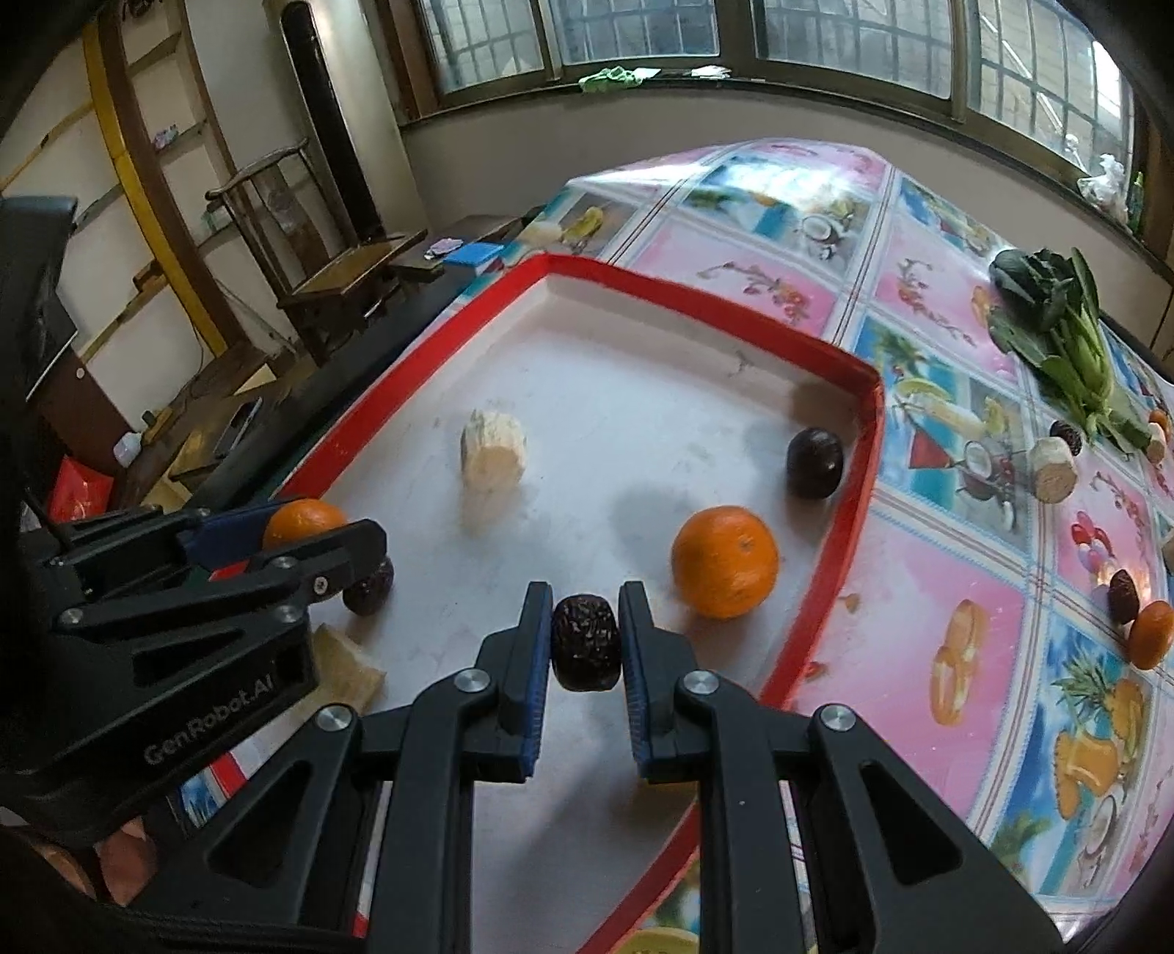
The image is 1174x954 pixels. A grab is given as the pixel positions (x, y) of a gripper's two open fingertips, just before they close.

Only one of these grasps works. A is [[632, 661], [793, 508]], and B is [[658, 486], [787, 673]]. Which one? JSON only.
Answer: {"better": "A", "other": "blocked"}

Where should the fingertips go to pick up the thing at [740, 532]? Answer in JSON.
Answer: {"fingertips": [[622, 644], [792, 511]]}

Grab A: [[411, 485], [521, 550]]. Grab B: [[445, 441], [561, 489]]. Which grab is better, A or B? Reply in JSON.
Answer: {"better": "B", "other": "misses"}

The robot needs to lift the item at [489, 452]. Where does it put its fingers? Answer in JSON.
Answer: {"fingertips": [[448, 467], [555, 456]]}

